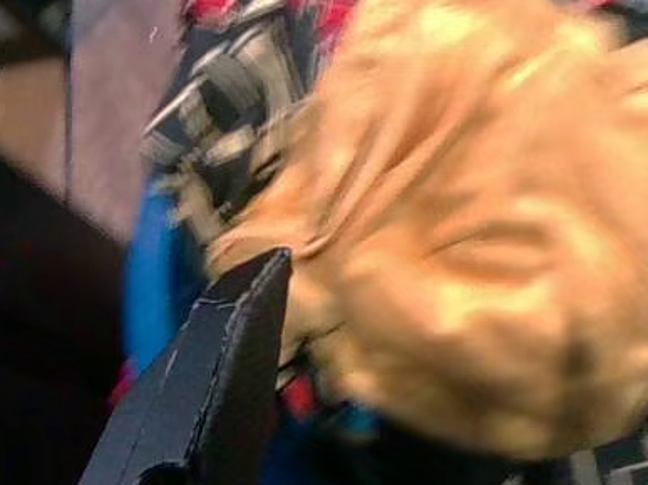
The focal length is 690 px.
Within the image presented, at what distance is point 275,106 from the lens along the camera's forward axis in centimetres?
22.6

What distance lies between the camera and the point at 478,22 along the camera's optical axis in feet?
0.580

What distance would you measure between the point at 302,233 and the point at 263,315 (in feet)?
0.350

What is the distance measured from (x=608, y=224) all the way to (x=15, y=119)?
1.001 m

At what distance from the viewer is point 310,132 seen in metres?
0.206

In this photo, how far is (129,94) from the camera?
96.1cm

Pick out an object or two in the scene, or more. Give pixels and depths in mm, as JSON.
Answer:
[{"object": "yellow garment", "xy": [513, 204], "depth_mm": 174}]

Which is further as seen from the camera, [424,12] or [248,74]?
[248,74]

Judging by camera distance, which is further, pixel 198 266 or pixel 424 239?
pixel 198 266

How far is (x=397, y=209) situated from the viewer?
0.617 ft

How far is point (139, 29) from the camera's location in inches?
39.36

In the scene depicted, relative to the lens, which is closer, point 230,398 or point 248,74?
point 230,398

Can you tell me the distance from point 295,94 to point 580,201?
0.099 metres

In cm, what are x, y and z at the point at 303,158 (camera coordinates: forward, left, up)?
(20.9, 0.6, 2.6)

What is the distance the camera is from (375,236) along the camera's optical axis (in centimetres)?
19.2

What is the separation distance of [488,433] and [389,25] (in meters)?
0.121

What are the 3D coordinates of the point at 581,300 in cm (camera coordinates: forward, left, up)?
(17.2, -6.6, -1.5)

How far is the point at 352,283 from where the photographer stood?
0.198m
